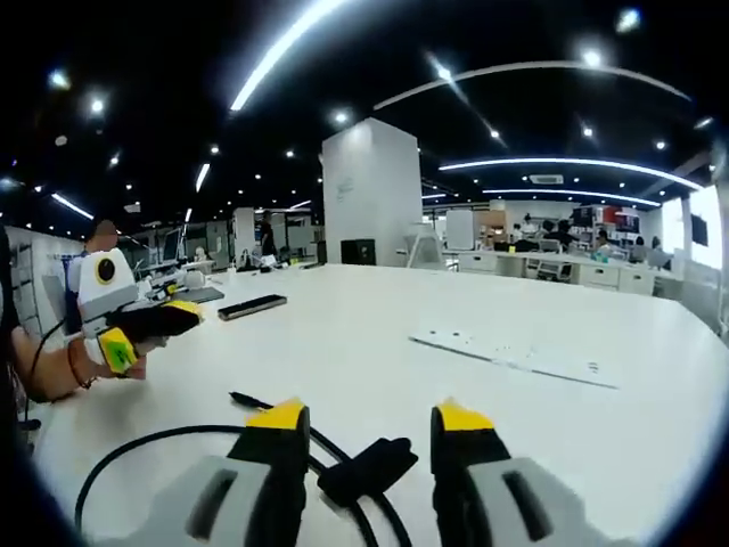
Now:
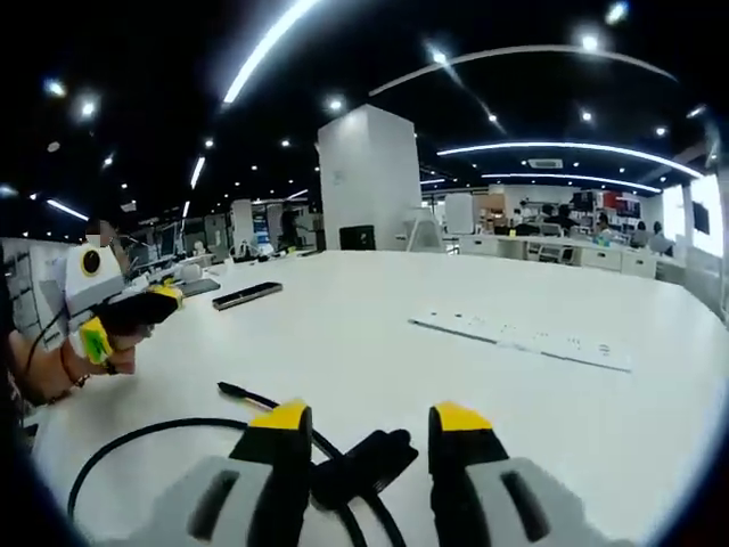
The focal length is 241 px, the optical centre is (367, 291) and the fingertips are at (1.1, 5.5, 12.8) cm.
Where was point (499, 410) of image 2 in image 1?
[499, 420]
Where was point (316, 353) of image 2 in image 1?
[321, 366]
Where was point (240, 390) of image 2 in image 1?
[253, 400]
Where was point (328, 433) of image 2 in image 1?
[337, 440]
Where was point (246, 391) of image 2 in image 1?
[259, 401]
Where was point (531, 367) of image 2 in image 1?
[525, 384]
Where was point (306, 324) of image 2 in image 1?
[311, 338]
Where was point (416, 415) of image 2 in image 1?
[415, 425]
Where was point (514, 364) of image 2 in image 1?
[509, 381]
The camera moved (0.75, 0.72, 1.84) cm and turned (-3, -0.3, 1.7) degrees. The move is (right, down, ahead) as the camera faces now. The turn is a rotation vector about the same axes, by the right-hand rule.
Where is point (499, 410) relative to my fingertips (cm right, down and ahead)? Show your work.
In image 1: (499, 420)
Lens distortion: too large to triangulate
Depth by eye: about 14.1 cm
Right of the camera: about 9.7 cm
Down from the camera: about 8.7 cm
From the fingertips = (right, down, depth) - fingertips = (9.7, 8.7, 14.1) - (1.1, 5.5, 12.8) = (8.6, 3.2, 1.3) cm
Would closing now pinch that exact spot? no
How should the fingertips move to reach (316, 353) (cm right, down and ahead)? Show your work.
In image 1: (321, 366)
Lens distortion: small
Without the rotation = (321, 366) rotated by (3, 0.3, -1.7) degrees = (325, 354)
Shift in x = 325 - 316 = 9 px, too small to triangulate
Depth by eye: about 25.3 cm
Right of the camera: about -5.6 cm
Down from the camera: about 6.8 cm
From the fingertips = (right, down, depth) - fingertips = (-5.6, 6.8, 25.3) - (1.1, 5.5, 12.8) = (-6.7, 1.3, 12.5) cm
Would closing now pinch that exact spot? no
